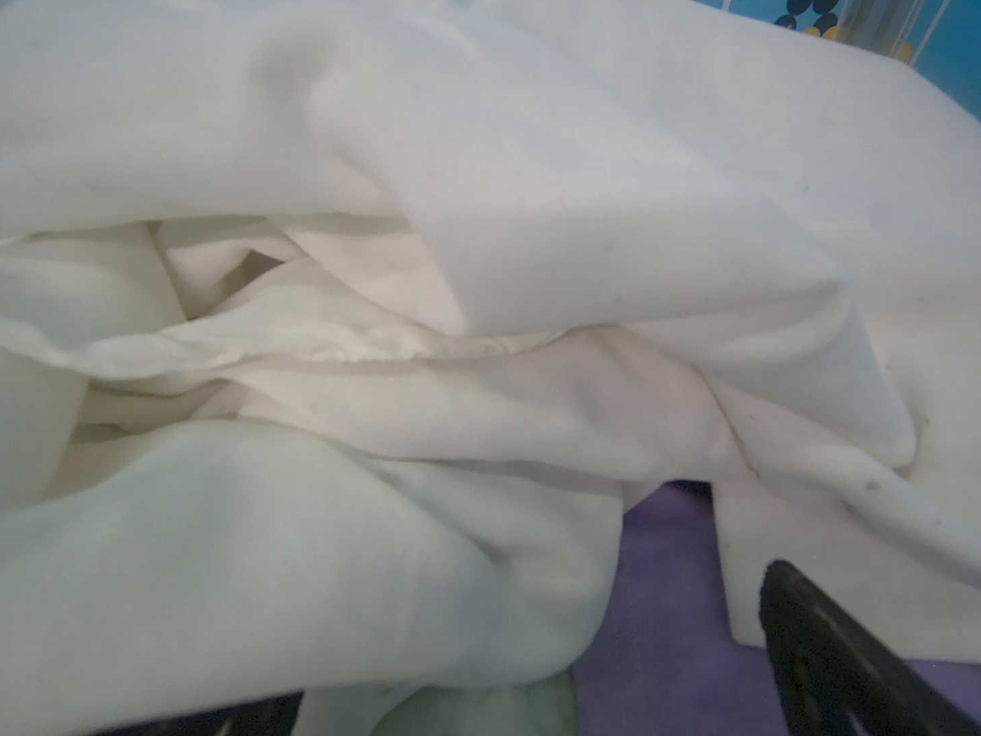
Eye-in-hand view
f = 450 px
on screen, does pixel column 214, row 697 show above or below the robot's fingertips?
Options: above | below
below
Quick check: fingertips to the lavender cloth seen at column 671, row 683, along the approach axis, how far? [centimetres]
0.7 centimeters
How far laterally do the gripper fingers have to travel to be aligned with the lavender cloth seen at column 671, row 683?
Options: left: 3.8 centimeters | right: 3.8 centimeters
right: 3.8 centimeters
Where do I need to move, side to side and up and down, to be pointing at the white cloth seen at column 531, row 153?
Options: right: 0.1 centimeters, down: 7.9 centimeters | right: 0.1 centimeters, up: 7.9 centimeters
right: 0.1 centimeters, up: 7.9 centimeters
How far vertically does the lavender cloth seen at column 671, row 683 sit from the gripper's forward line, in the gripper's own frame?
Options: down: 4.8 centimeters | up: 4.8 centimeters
down: 4.8 centimeters
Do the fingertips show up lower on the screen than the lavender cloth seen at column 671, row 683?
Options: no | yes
no
